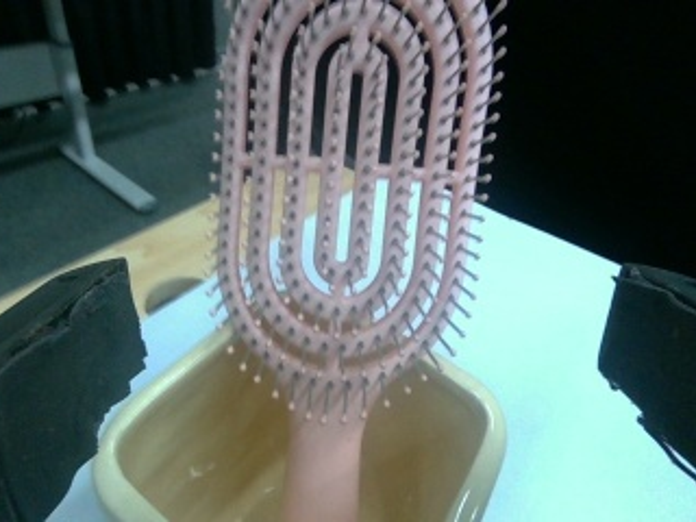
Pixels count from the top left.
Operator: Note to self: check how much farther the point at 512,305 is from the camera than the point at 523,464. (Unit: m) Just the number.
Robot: 0.095
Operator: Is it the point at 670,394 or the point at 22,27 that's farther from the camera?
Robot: point at 22,27
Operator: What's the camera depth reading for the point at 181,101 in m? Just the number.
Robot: 2.135
